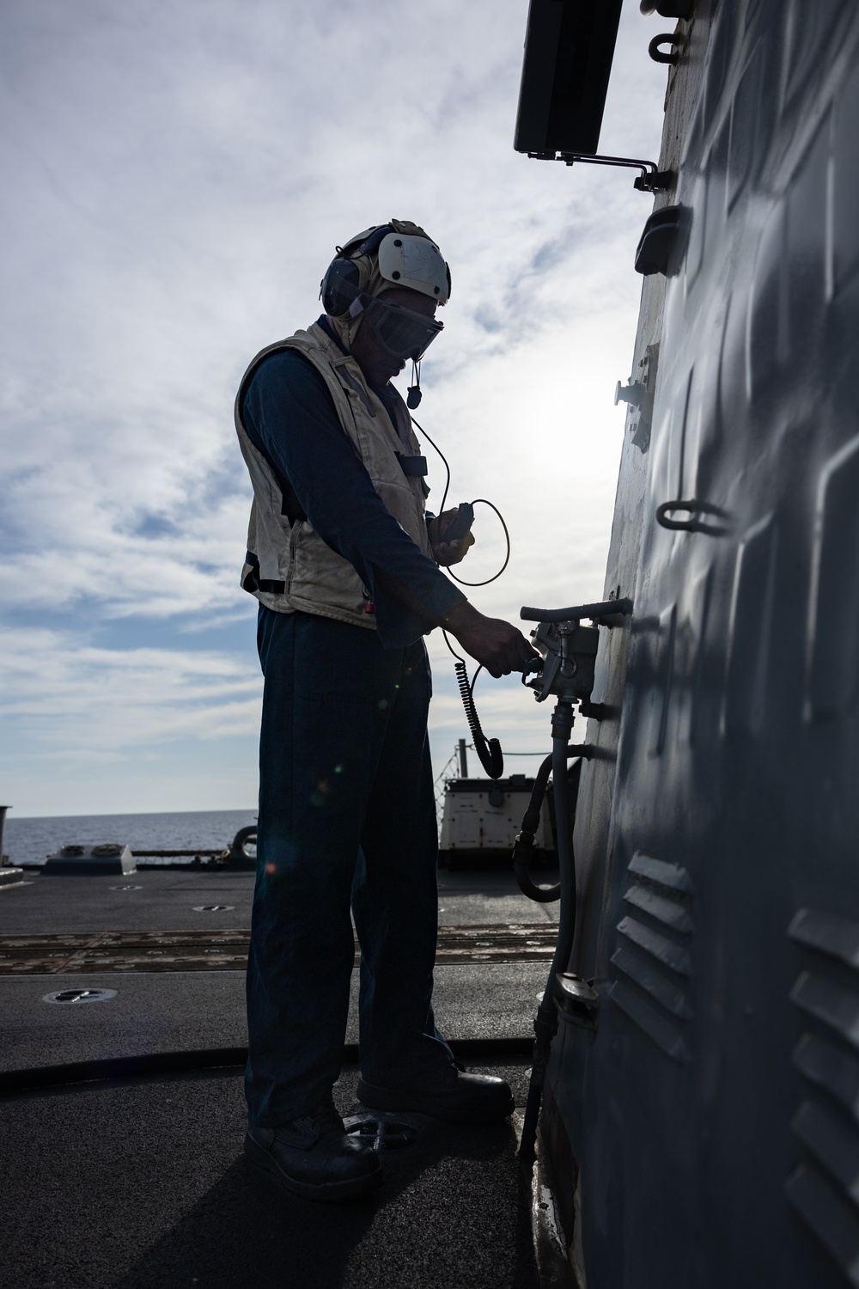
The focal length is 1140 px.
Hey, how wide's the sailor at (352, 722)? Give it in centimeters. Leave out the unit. 45.8
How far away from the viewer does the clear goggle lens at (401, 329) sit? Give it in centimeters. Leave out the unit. 224.9
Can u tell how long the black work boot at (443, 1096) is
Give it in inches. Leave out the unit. 11.6
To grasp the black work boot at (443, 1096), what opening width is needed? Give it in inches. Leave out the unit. 4.0
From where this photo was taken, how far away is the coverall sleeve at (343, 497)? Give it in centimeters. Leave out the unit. 197.8
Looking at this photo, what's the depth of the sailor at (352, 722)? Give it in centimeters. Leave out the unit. 204.9
